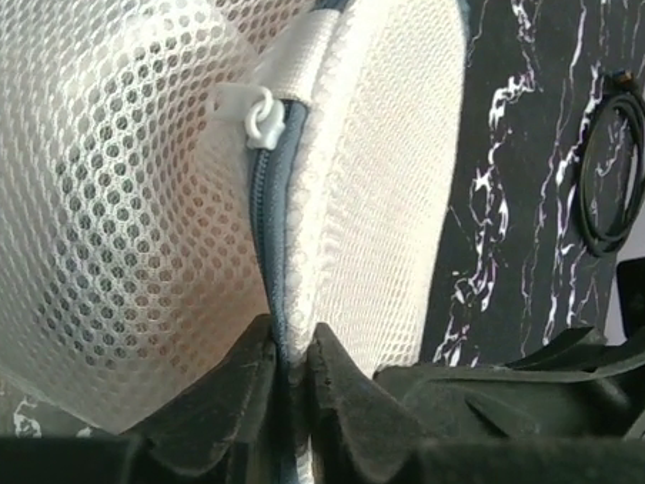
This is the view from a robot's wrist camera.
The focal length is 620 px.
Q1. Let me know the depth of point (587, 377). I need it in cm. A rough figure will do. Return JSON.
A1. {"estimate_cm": 23}

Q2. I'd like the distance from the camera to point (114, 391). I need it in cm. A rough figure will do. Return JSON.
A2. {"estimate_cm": 15}

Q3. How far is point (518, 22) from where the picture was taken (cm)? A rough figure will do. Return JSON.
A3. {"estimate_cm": 43}

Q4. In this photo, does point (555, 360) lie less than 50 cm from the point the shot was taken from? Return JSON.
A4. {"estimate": true}

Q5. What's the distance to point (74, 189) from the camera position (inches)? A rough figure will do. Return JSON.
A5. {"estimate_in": 5}

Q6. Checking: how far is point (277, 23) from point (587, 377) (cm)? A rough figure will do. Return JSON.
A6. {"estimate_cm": 17}

